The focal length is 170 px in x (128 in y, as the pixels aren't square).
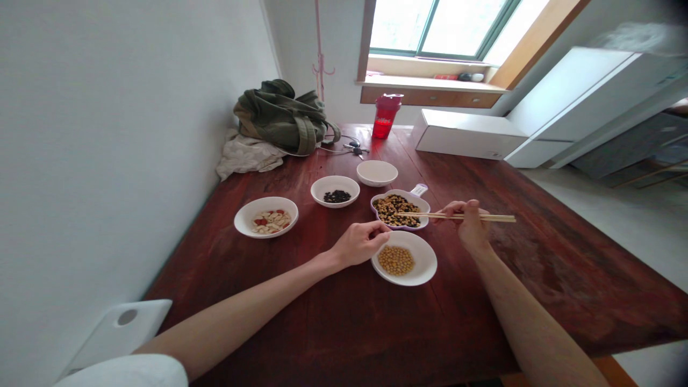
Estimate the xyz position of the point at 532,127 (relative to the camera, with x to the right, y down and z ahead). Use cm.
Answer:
(173.1, -80.1, 163.3)

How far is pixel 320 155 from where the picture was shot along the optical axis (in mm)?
610

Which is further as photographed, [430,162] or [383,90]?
[383,90]

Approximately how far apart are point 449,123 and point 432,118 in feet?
0.203

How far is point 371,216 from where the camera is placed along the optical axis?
17.17 inches

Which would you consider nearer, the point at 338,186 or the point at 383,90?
the point at 338,186

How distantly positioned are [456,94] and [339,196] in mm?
2083

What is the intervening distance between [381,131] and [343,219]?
0.523m

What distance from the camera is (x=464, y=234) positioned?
310 mm

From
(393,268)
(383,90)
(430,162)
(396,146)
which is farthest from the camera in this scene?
(383,90)

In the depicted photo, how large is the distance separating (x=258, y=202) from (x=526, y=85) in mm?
2618

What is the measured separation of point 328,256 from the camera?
0.996 ft

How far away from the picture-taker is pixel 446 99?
5.705 feet

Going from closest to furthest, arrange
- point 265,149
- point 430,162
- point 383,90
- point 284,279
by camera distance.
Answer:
1. point 284,279
2. point 265,149
3. point 430,162
4. point 383,90

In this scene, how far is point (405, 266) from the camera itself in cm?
33.3

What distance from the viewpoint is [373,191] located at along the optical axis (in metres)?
0.488

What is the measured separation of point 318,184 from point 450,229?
355 millimetres

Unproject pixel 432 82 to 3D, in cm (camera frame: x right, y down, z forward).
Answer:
(80.5, -144.3, 170.9)

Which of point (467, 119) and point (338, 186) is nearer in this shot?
point (338, 186)

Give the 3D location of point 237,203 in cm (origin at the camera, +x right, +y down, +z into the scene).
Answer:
(-29.1, 4.4, 42.9)

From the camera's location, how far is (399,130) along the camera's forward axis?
0.825 metres

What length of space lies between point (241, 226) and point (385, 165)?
0.404 metres

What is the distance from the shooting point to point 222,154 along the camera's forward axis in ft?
1.662
